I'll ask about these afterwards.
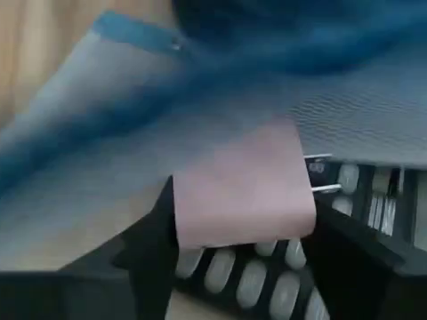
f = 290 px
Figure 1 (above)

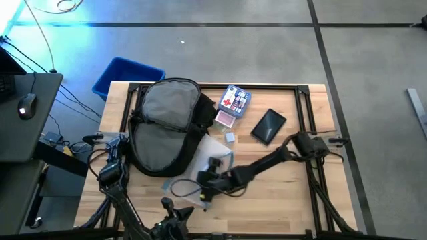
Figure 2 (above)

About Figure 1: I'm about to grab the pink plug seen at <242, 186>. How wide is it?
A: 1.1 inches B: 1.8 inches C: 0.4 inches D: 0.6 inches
B: 1.8 inches
